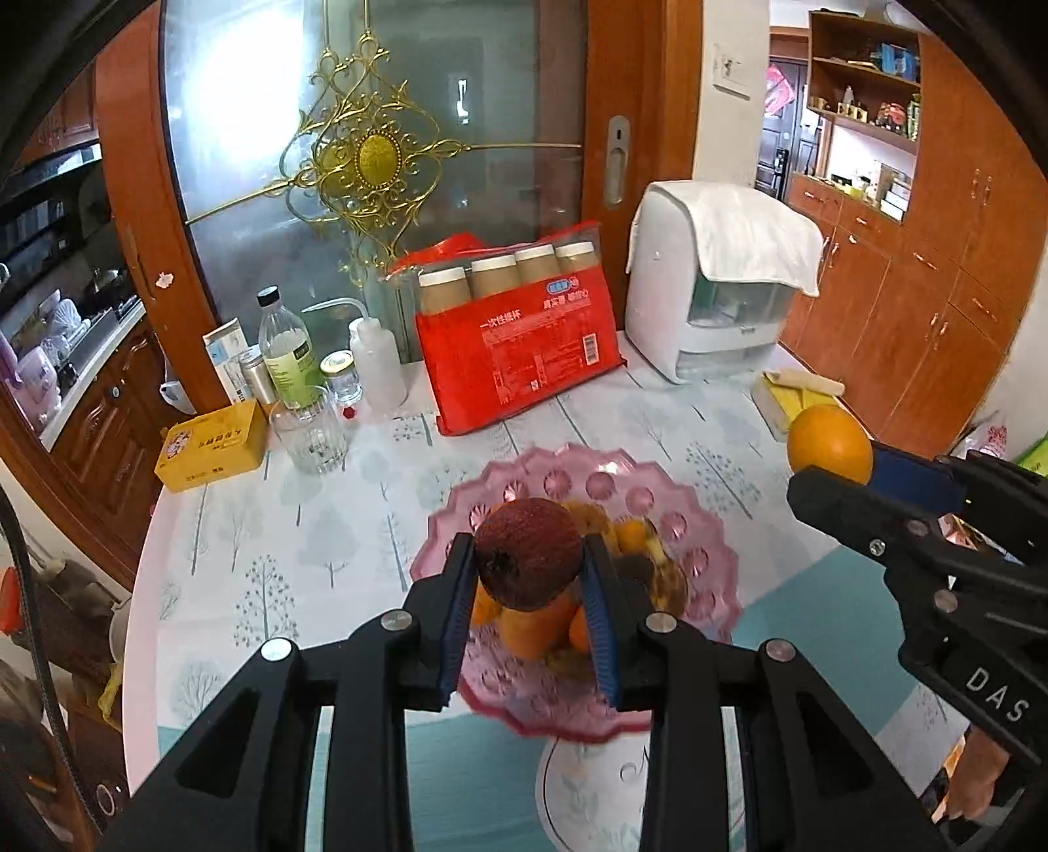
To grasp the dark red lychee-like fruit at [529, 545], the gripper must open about 3 cm.
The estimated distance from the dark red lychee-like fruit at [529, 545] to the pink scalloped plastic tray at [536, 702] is 23 cm.
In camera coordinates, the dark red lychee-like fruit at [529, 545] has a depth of 10 cm.
